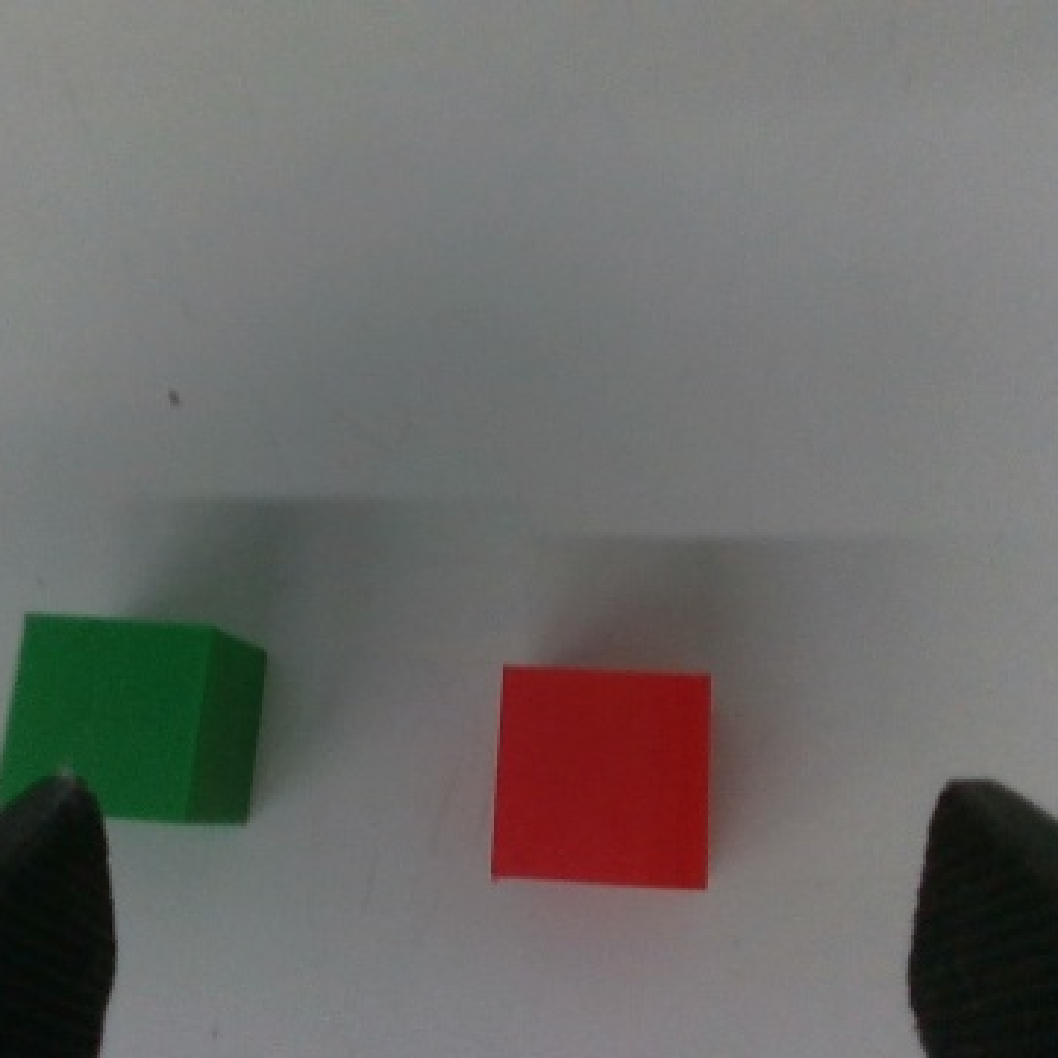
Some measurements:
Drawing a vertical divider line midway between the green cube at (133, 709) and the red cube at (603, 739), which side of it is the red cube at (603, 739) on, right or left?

Right.

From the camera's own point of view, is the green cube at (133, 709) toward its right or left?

Left.

